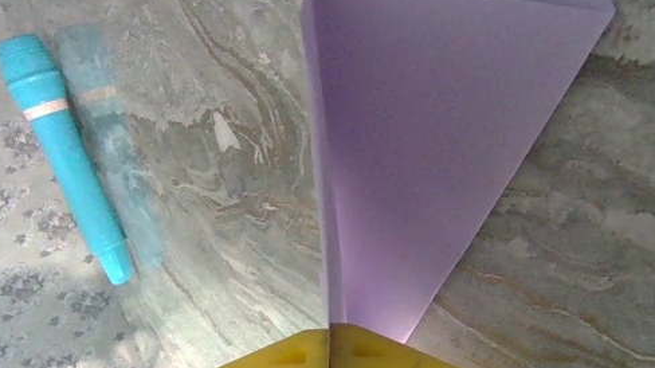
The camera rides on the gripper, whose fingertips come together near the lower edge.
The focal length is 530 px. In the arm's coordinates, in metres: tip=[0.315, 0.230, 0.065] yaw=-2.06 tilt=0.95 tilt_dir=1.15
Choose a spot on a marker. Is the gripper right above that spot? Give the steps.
Marker: pixel (65, 156)
Spot straight below the gripper: (503, 248)
Error right in the picture ~ -0.409 m
Error up in the picture ~ -0.138 m, ignoring height (the point only appears above the landing spot because of the viewpoint)
Picture right, in the arm's axes = (cos(yaw), sin(yaw)) = (cos(-2.06), sin(-2.06)) = (-0.470, -0.883)
Picture up, in the arm's axes = (-sin(yaw), cos(yaw)) = (0.883, -0.470)
Move = error right * picture right + error up * picture up = -0.409 * (-0.470, -0.883) + (-0.138) * (0.883, -0.470) = (0.070, 0.426) m
Goal = tip + move = (0.315, 0.230) + (0.070, 0.426) = (0.385, 0.656) m
Distance to move = sqrt(0.070**2 + 0.426**2) = 0.432 m
Lined up (within 0.02 m)? 0.432 >= 0.02, so no
